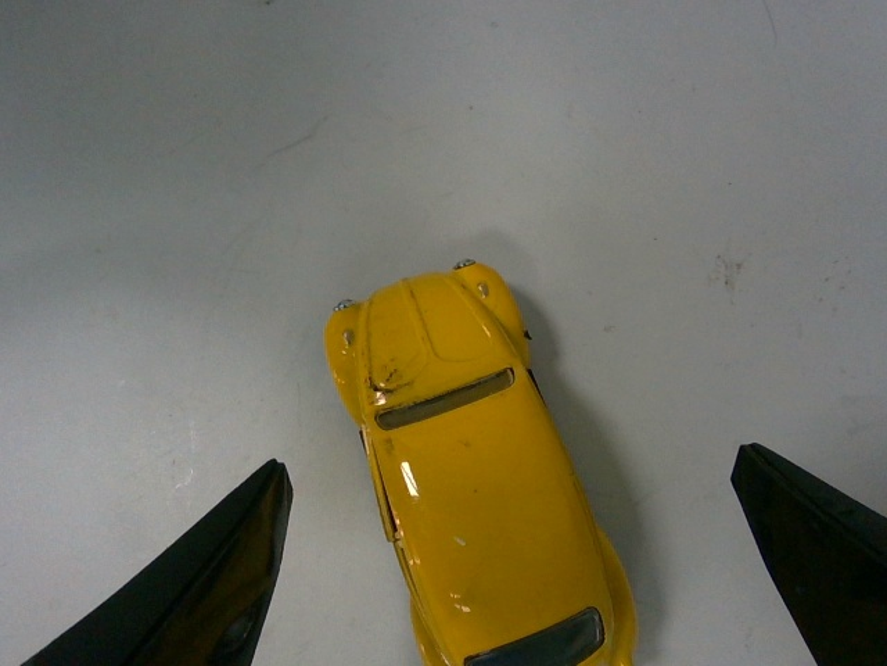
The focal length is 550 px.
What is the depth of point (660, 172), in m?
0.163
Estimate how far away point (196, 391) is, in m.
0.146
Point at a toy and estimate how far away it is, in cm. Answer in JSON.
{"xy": [516, 579], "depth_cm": 9.9}
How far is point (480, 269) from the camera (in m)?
0.133
